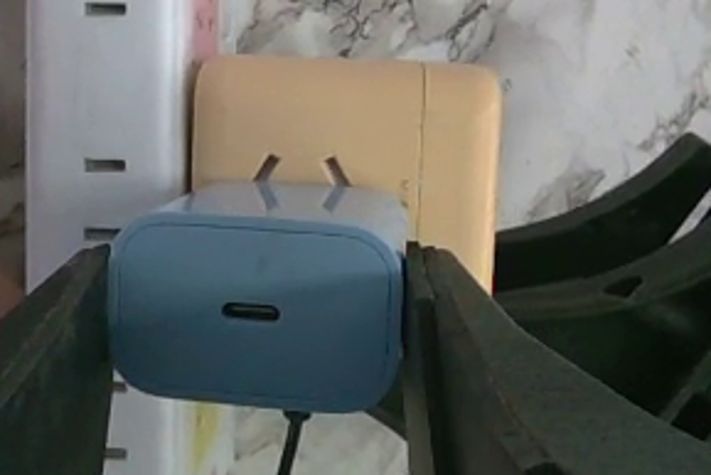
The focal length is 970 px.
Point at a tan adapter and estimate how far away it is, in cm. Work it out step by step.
Pixel: (350, 126)
Endpoints: (193, 158), (498, 177)
Size in the image = √((498 − 193)² + (177 − 158)²) = 306 px
Physical size ≈ 5.7 cm
Distance from the camera = focal length × physical size ÷ size in the image = 970 × 5.7 ÷ 306 = 18.1 cm
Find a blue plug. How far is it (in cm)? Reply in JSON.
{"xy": [254, 318], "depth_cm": 13.9}
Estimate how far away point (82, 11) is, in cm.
17.7
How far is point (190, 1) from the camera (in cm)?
18.5
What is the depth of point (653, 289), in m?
0.222
